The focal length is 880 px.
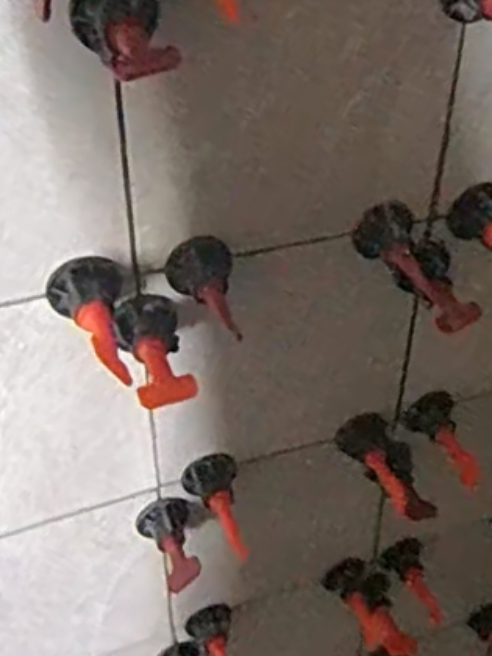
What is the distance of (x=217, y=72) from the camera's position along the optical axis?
0.357 m

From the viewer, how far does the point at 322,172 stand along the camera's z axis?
1.333 ft

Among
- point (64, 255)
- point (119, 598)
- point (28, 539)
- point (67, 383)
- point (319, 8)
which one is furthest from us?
point (119, 598)

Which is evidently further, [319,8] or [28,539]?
[28,539]

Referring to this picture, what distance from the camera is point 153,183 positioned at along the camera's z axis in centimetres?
38.2

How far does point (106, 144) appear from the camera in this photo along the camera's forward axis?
1.188ft

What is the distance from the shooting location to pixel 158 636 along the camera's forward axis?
1.996 feet

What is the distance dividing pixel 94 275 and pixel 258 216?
0.080 meters

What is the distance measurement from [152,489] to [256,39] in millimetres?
265

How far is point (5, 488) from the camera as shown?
0.463m

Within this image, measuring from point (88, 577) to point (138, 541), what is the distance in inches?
1.55

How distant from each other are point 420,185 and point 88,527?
0.874 ft

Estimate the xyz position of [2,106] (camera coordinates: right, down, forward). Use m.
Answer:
(-0.091, -0.083, 0.336)

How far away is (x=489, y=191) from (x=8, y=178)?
0.777ft

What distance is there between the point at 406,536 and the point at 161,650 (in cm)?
19.3

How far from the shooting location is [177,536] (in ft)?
1.679

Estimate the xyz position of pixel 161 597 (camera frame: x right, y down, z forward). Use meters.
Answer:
(-0.055, 0.178, 0.583)

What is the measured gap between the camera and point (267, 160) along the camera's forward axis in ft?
1.294

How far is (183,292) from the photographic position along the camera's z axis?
1.392 ft

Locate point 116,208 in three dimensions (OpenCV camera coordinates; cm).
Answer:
(-5.5, -5.2, 38.3)

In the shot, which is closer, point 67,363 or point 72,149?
point 72,149

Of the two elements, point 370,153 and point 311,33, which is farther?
point 370,153

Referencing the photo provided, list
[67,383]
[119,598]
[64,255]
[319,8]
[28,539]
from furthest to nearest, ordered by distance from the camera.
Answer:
[119,598], [28,539], [67,383], [64,255], [319,8]
